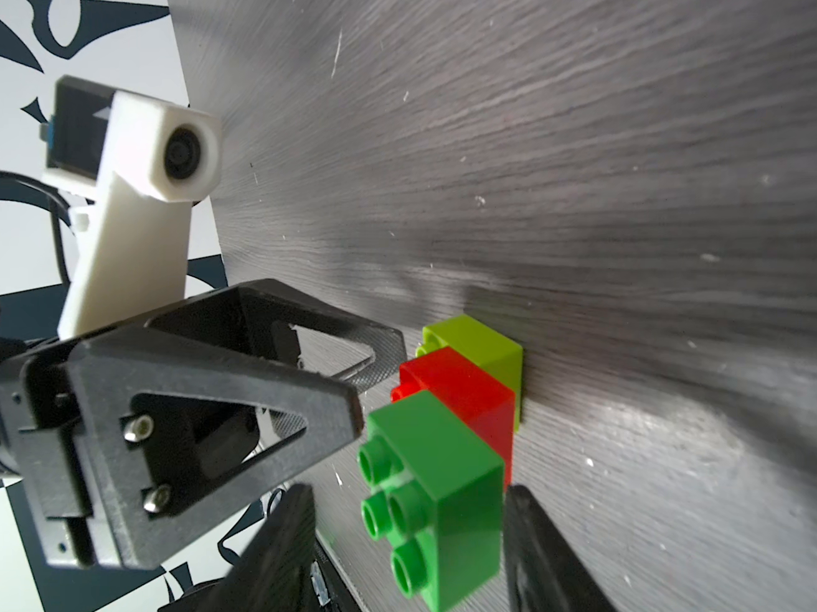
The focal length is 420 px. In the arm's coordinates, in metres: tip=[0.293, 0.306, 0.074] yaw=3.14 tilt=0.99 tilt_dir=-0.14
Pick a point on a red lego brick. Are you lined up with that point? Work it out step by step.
Red lego brick: pixel (473, 395)
Spot straight below the gripper: (419, 504)
Error right in the image ≈ -0.014 m, ignoring height (the point only appears right of the landing spot because of the viewpoint)
Error up in the image ≈ 0.009 m
Image right, in the arm's axes = (cos(yaw), sin(yaw)) = (cos(3.14), sin(3.14)) = (-1.000, 0.002)
Image up, in the arm's axes = (-sin(yaw), cos(yaw)) = (-0.002, -1.000)
Move = error right × image right + error up × image up = -0.014 × (-1.000, 0.002) + 0.009 × (-0.002, -1.000) = (0.014, -0.009) m
New position = tip + move = (0.293, 0.306) + (0.014, -0.009) = (0.307, 0.297) m
Distance to move = √(0.014² + (-0.009)²) = 0.017 m
Lined up (within 0.02 m)? 0.017 < 0.02, so yes
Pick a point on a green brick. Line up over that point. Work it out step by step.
Green brick: pixel (432, 471)
Spot straight below the gripper: (419, 504)
Error right in the image ≈ 0.003 m
Error up in the image ≈ 0.011 m
Image right, in the arm's axes = (cos(yaw), sin(yaw)) = (cos(3.14), sin(3.14)) = (-1.000, 0.002)
Image up, in the arm's axes = (-sin(yaw), cos(yaw)) = (-0.002, -1.000)
Move = error right × image right + error up × image up = 0.003 × (-1.000, 0.002) + 0.011 × (-0.002, -1.000) = (-0.003, -0.011) m
New position = tip + move = (0.293, 0.306) + (-0.003, -0.011) = (0.290, 0.295) m
Distance to move = √((-0.003)² + (-0.011)²) = 0.011 m
Lined up already (within 0.02 m)? 0.011 < 0.02, so yes
